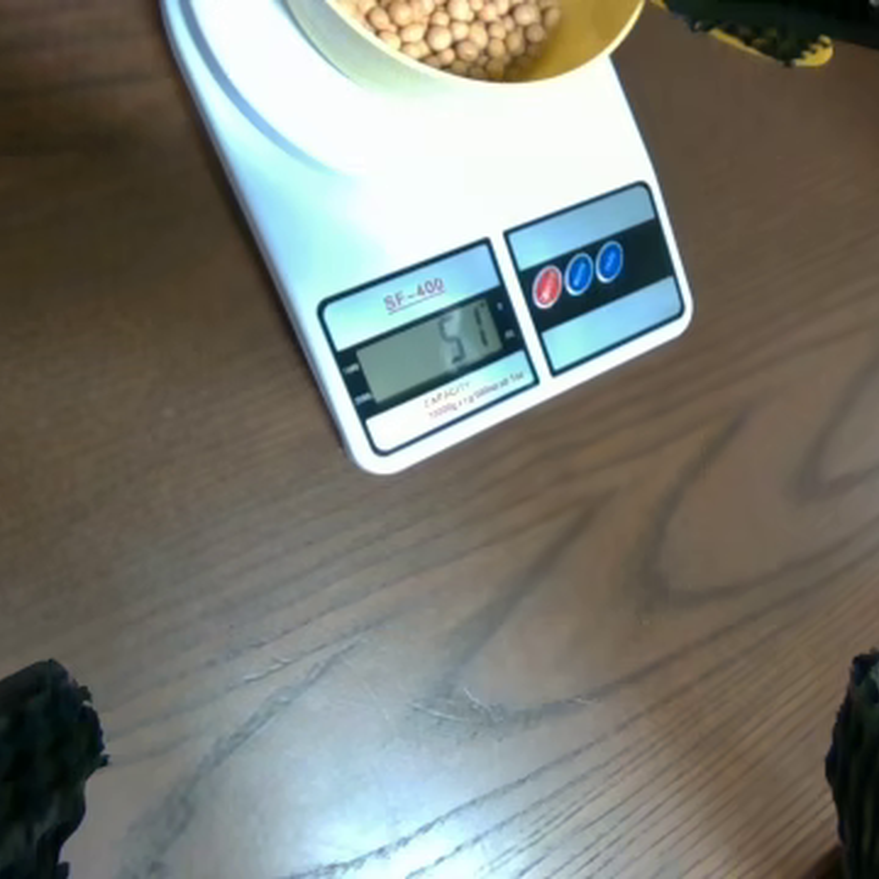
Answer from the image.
### Specify the displacement of the fingertips to the bowl seen at <596, 37>, resolved along the gripper's left-right, up-down and forward-back axes. Report lengths in centimetres. A rough figure will do.
It's 4 centimetres to the right, 8 centimetres up and 20 centimetres forward.

### Specify the displacement of the fingertips to the scale seen at <460, 228>, resolved along the gripper's left-right, up-down and forward-back axes. Report lengths in centimetres. A rough figure will do.
It's 0 centimetres to the left, 2 centimetres up and 21 centimetres forward.

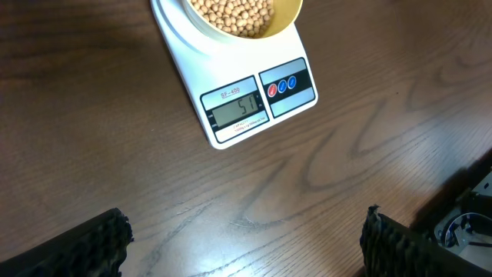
### Specify the displacement of the fingertips to the pale yellow bowl seen at <289, 15>, resolved along the gripper's left-right, up-down and forward-back axes. Report lengths in centimetres. A rough figure will do.
It's 4 centimetres to the right, 7 centimetres up and 20 centimetres forward.

### Specify the displacement of the fingertips to the scale seen at <248, 81>, resolved along the gripper's left-right, up-down and forward-back axes. Report lengths in centimetres. A rough figure will do.
It's 0 centimetres to the right, 1 centimetre up and 20 centimetres forward.

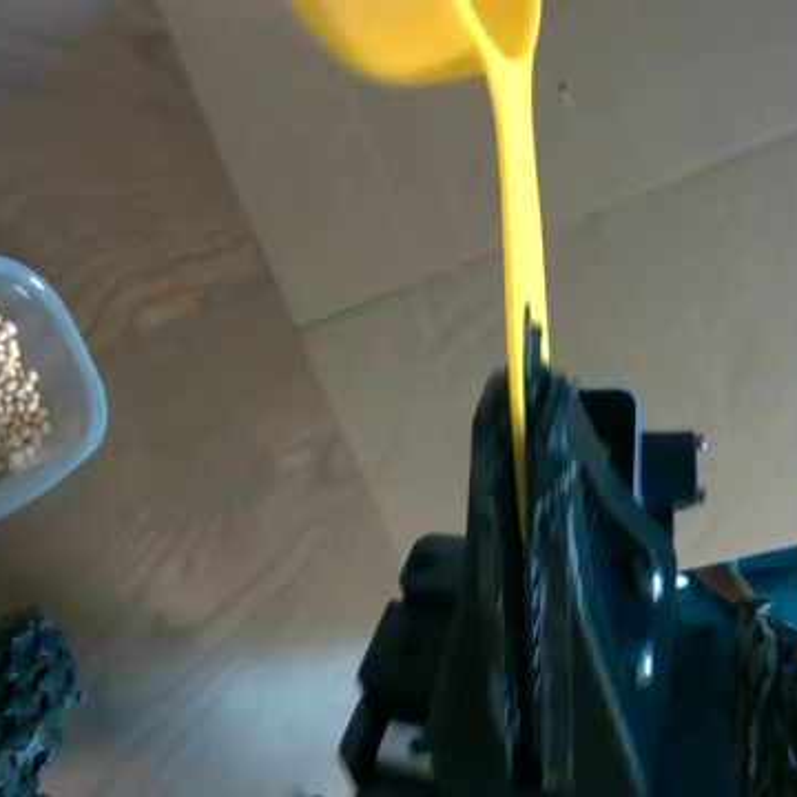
### Specify the displacement of the fingertips to the bright yellow scoop seen at <415, 43>, resolved along the gripper's left-right, up-down and forward-back axes. Report lengths in centimetres. A rough figure will do.
It's 0 centimetres to the right, 7 centimetres up and 4 centimetres forward.

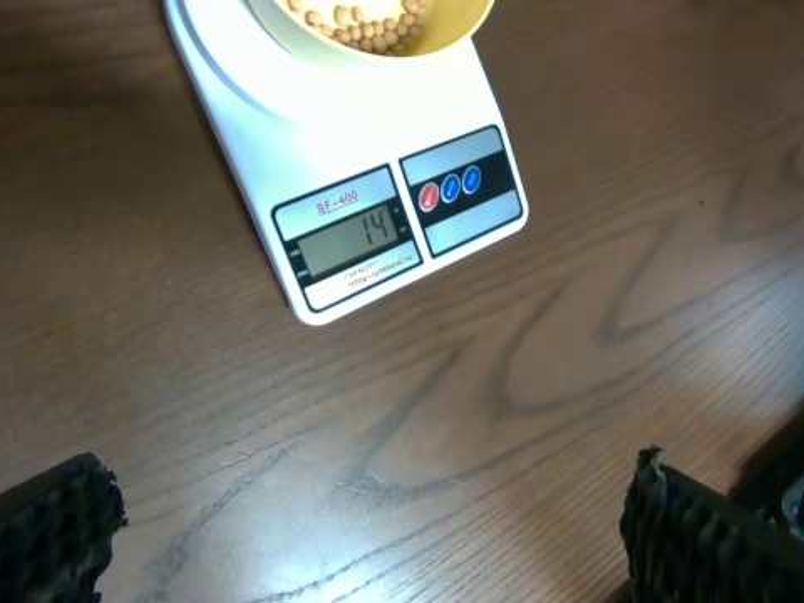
### Specify the displacement of the fingertips to the pale yellow bowl seen at <307, 42>, resolved along the gripper's left-right, up-down and forward-back axes. Report lengths in centimetres. A rough figure will do.
It's 3 centimetres to the left, 7 centimetres up and 17 centimetres forward.

